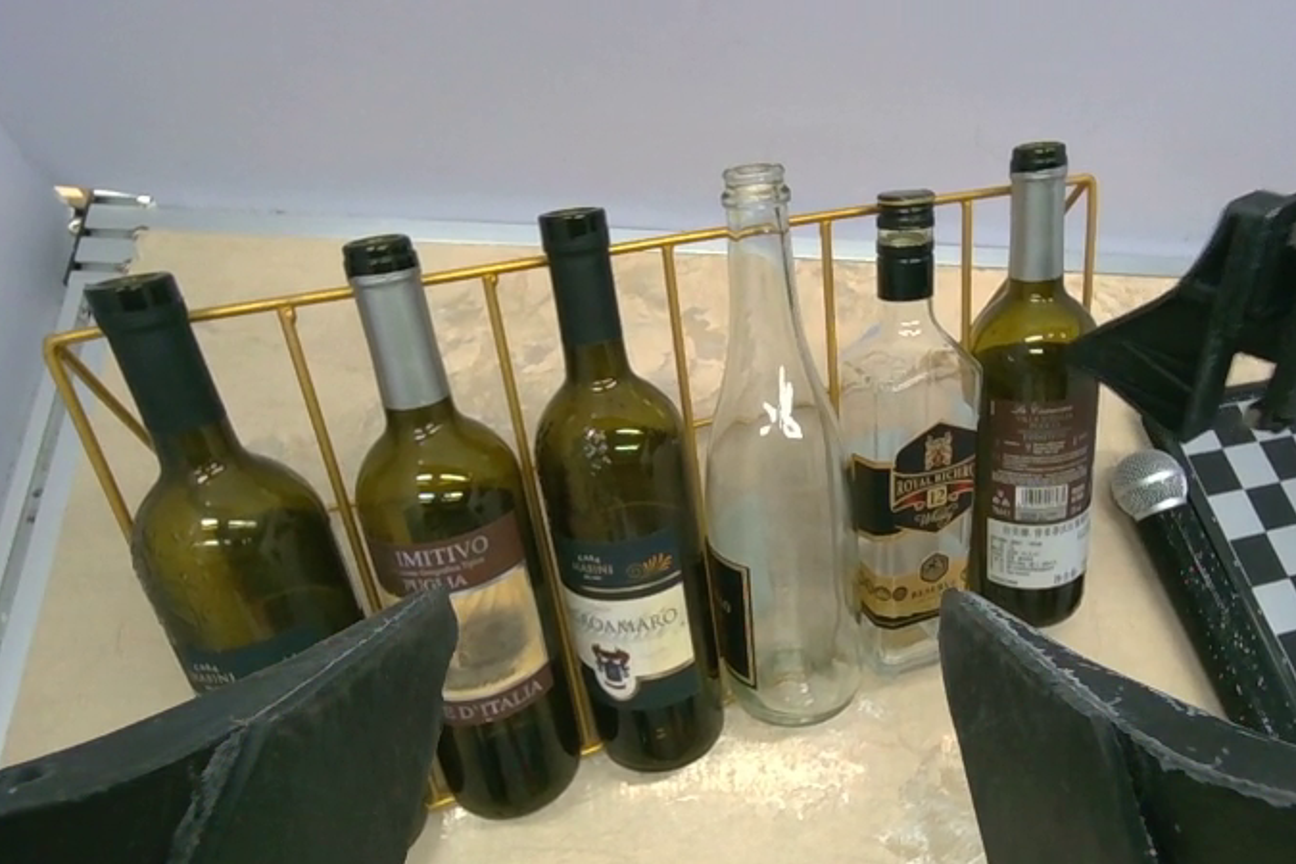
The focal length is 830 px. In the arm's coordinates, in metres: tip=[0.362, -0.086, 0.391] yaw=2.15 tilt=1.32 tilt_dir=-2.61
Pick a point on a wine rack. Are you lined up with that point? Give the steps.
Wine rack: at (58, 346)
Where the gripper would land if lowered straight down: (607, 799)
Offset right in the picture ≈ -0.230 m
Offset up in the picture ≈ 0.141 m
Picture right, in the arm's axes = (cos(yaw), sin(yaw)) = (cos(2.15), sin(2.15)) = (-0.547, 0.837)
Picture up, in the arm's axes = (-sin(yaw), cos(yaw)) = (-0.837, -0.547)
Move = offset right · picture right + offset up · picture up = -0.230 · (-0.547, 0.837) + 0.141 · (-0.837, -0.547) = (0.008, -0.270) m
Goal = tip + move = (0.362, -0.086) + (0.008, -0.270) = (0.370, -0.356) m
Distance to move = √(0.008² + (-0.270)²) = 0.270 m
Lined up (within 0.02 m)? 0.270 ≥ 0.02, so no
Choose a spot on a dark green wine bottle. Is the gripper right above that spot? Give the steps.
Dark green wine bottle: at (442, 504)
Where the gripper would land if lowered straight down: (607, 799)
Offset right in the picture ≈ -0.084 m
Offset up in the picture ≈ 0.102 m
Picture right, in the arm's axes = (cos(yaw), sin(yaw)) = (cos(2.15), sin(2.15)) = (-0.547, 0.837)
Picture up, in the arm's axes = (-sin(yaw), cos(yaw)) = (-0.837, -0.547)
Move = offset right · picture right + offset up · picture up = -0.084 · (-0.547, 0.837) + 0.102 · (-0.837, -0.547) = (-0.039, -0.126) m
Goal = tip + move = (0.362, -0.086) + (-0.039, -0.126) = (0.323, -0.212) m
Distance to move = √((-0.039)² + (-0.126)²) = 0.132 m
Lined up (within 0.02 m)? 0.132 ≥ 0.02, so no
